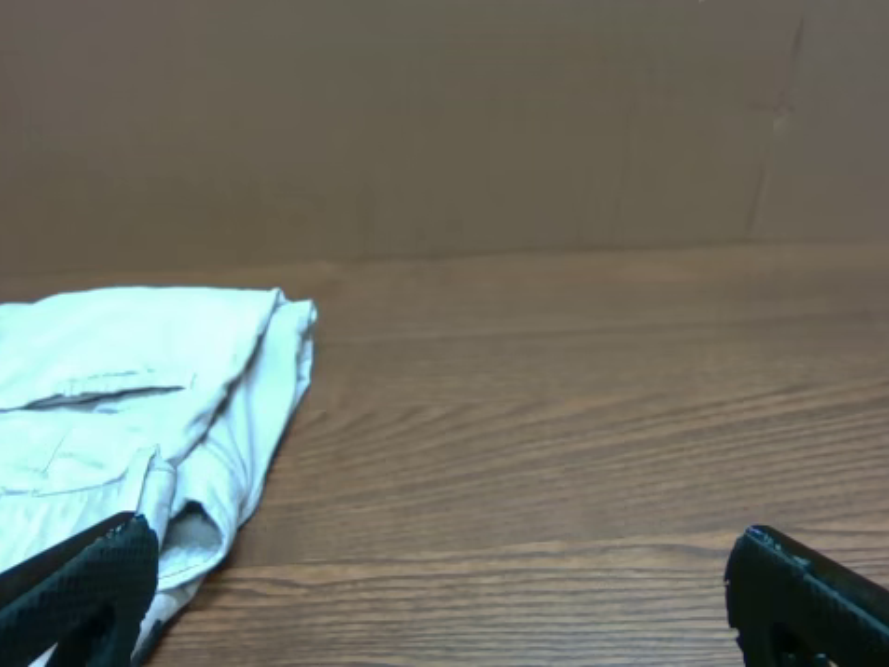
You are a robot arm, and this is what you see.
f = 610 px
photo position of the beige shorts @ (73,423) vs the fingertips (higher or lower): Higher.
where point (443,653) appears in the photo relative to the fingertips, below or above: Below.
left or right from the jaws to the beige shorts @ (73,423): Left.
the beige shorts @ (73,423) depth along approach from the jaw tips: 7.8 inches.
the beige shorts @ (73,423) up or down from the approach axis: Down.
